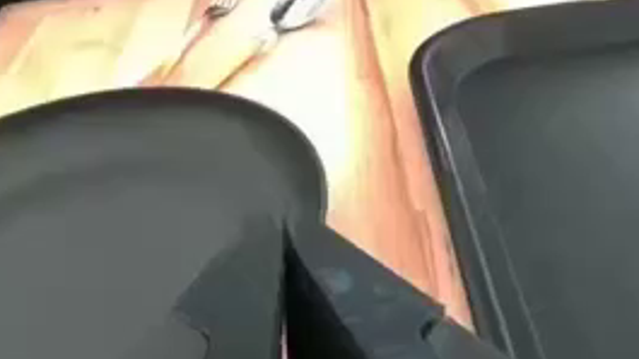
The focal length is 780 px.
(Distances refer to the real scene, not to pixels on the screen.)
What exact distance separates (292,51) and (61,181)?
186 millimetres

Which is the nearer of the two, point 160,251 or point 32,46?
point 160,251

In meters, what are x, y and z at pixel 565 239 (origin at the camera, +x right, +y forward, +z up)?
(0.100, 0.343, -0.024)

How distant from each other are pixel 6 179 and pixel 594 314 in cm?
31.1

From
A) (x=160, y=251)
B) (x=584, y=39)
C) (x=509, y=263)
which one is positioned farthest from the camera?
(x=584, y=39)

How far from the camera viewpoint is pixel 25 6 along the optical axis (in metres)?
0.695

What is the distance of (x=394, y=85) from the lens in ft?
1.546

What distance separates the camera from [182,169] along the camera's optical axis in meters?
0.422

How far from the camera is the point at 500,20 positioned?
0.475 meters

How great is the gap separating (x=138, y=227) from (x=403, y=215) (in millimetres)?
129

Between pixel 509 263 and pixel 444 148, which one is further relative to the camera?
pixel 444 148

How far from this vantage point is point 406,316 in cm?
7.7

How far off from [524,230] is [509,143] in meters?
0.069

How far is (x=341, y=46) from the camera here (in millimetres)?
525

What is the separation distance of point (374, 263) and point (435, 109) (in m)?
0.318

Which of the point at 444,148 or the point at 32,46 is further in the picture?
the point at 32,46

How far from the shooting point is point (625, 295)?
31.4 cm

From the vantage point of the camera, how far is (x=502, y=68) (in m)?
0.469

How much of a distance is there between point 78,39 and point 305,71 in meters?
0.215

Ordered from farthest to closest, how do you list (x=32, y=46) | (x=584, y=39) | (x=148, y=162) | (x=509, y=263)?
(x=32, y=46), (x=584, y=39), (x=148, y=162), (x=509, y=263)

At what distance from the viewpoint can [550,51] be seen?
476 millimetres

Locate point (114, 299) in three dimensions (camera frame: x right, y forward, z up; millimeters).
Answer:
(-92, 343, -53)

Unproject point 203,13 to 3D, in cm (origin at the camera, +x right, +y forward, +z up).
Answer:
(-9.4, 61.1, 13.3)
